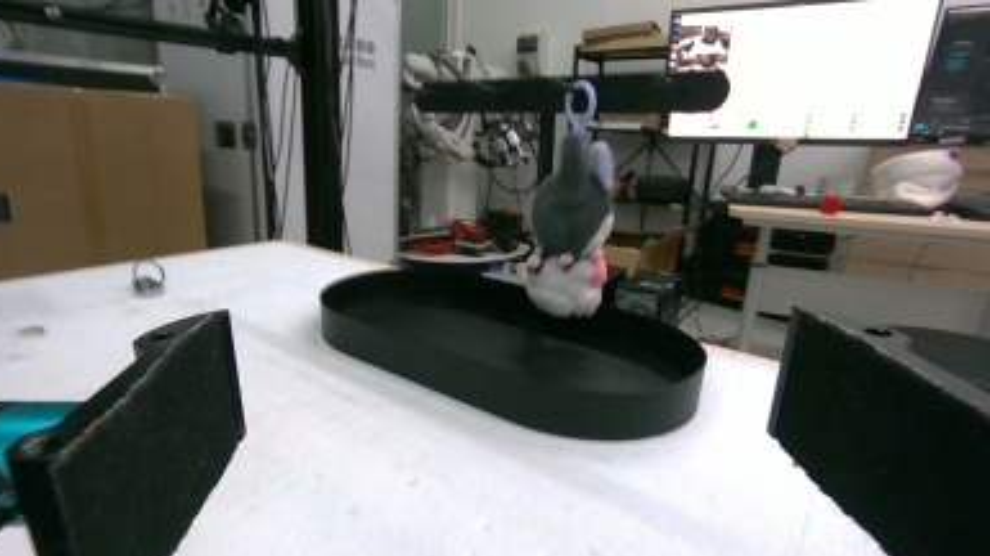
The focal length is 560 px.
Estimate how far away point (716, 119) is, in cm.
156.9
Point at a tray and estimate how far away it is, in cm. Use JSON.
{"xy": [603, 361], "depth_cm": 40.2}
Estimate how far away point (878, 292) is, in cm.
152.6
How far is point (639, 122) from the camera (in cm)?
299.2
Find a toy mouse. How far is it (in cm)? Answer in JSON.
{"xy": [572, 207], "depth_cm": 36.0}
